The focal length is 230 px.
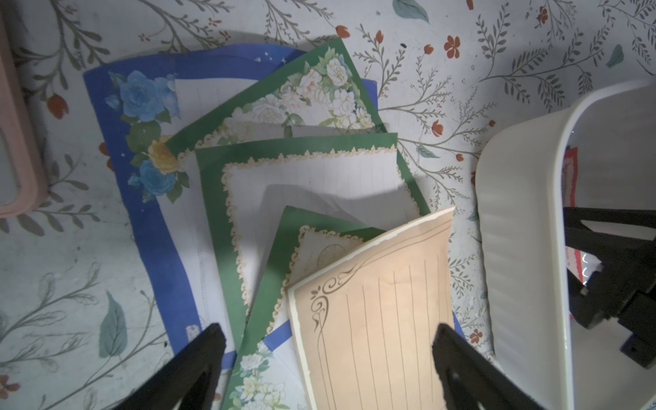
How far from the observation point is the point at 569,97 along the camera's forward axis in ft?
0.739

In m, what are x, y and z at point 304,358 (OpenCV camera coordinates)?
(-0.014, 0.089, 0.142)

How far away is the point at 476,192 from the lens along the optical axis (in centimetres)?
19.9

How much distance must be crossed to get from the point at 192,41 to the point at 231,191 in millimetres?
84

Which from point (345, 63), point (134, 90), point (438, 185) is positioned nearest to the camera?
point (134, 90)

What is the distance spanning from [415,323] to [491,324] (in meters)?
0.115

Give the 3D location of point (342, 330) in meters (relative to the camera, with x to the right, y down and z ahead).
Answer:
(0.010, 0.075, 0.146)

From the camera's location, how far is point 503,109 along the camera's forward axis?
0.201m

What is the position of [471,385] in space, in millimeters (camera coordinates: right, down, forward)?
(45, 52, 71)

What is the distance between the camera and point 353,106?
0.150 meters

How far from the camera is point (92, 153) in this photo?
118 millimetres

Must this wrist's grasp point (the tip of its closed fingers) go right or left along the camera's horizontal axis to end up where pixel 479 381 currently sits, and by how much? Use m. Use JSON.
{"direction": "right", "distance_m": 0.045}

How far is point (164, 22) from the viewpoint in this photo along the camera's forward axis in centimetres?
12.3

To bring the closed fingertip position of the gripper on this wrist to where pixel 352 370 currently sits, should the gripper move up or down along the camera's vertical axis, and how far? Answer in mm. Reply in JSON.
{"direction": "down", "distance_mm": 54}

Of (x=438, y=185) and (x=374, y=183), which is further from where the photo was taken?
(x=438, y=185)

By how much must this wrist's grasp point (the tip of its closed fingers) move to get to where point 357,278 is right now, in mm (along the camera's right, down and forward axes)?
(18, -8, 46)

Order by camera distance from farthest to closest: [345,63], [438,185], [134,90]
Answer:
[438,185], [345,63], [134,90]

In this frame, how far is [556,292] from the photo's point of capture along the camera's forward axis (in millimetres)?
140

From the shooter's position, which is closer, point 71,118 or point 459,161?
point 71,118

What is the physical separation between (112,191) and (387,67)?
0.184m

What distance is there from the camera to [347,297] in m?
0.142

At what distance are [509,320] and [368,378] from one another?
4.90 inches

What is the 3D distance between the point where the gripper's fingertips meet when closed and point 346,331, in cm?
5.9

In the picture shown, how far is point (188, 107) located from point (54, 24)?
6.9 cm

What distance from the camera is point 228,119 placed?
0.402 ft

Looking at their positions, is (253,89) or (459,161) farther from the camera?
(459,161)

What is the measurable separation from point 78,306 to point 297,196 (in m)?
0.128
